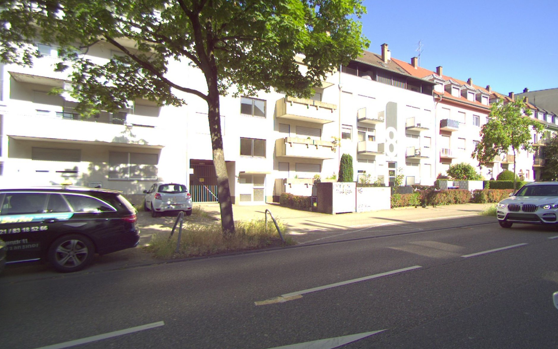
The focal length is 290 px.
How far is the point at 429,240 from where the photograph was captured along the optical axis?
7.68m

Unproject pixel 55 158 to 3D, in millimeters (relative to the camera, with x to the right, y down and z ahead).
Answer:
(-11361, -777, 15081)

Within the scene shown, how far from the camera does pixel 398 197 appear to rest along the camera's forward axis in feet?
56.5

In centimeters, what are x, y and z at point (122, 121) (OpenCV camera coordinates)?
(-894, -293, 1699)

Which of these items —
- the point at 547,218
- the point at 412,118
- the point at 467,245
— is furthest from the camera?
the point at 412,118

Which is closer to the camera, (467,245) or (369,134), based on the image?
(467,245)

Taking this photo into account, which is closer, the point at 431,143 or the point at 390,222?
the point at 390,222

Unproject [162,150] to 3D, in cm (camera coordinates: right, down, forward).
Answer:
(-691, -136, 1759)

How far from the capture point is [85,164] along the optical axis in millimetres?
15709

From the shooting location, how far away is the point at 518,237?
7908 mm

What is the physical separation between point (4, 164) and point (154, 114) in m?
7.21

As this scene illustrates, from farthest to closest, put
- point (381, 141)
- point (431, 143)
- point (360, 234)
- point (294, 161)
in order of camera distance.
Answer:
point (431, 143)
point (381, 141)
point (294, 161)
point (360, 234)

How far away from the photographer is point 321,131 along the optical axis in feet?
78.3

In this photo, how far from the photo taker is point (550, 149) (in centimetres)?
4236

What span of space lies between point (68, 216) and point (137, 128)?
37.8ft

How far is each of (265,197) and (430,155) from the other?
66.0 feet

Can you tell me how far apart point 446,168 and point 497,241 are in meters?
26.3

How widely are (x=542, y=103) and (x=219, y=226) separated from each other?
233 ft

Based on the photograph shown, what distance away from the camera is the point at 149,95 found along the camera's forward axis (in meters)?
8.68

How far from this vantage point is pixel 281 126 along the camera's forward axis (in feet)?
72.1

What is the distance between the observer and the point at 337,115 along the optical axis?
81.3ft

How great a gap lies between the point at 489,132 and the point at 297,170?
12.3m

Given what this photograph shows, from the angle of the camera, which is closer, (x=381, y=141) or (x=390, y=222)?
(x=390, y=222)
